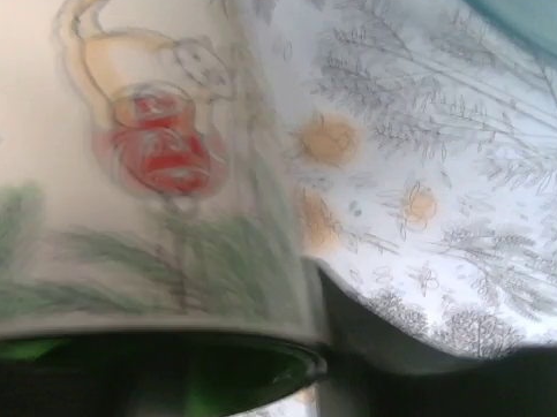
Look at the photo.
Operator: Tell me how much more distant the spot at [406, 122] is than the spot at [398, 345]. I need it in mm.
Robot: roughly 93 mm
